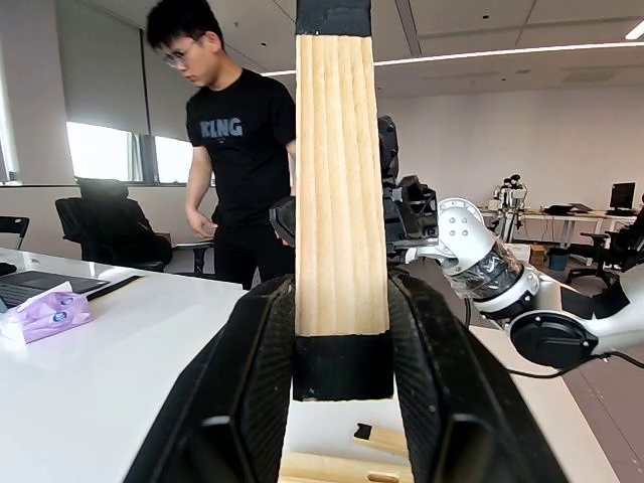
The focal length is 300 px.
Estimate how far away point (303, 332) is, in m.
0.09
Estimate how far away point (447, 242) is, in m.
0.29
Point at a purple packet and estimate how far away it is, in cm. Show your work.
Position in the image: (56, 311)
Edge pixels: (36, 296), (50, 335)
Apparent size = √((50 - 36)² + (335 - 296)²) = 41 px
Actual size ≈ 8.3 cm
Distance from the camera = focal length · actual size / apparent size = 300 · 8.3 / 41 = 60.7 cm
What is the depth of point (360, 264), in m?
0.10
